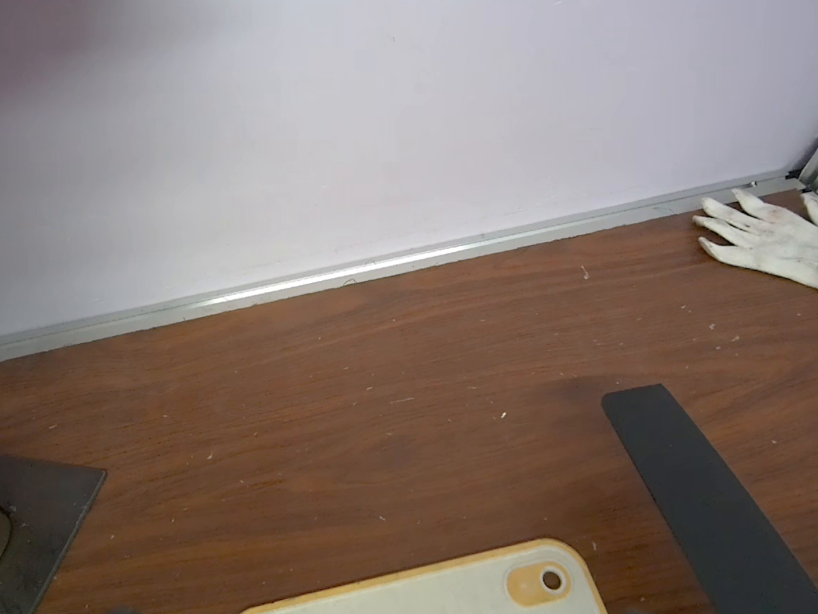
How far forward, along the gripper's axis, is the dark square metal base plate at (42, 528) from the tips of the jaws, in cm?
21.0 centimeters
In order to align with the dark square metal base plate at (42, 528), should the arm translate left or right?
left
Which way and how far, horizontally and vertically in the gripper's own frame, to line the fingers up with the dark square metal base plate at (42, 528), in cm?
left: 26.3 centimeters and down: 20.6 centimeters
